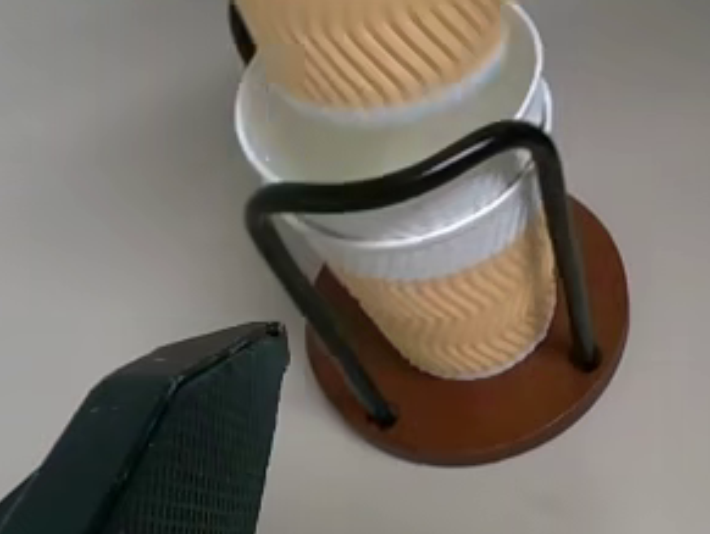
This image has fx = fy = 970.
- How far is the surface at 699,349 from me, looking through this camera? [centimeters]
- 28.4 centimeters
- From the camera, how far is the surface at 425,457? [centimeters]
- 28.4 centimeters
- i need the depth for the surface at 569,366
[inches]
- 11.2 inches
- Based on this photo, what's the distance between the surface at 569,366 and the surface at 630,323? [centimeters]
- 2.8 centimeters
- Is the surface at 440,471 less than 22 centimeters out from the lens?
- no
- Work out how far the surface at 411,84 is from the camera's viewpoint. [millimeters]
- 181 millimeters
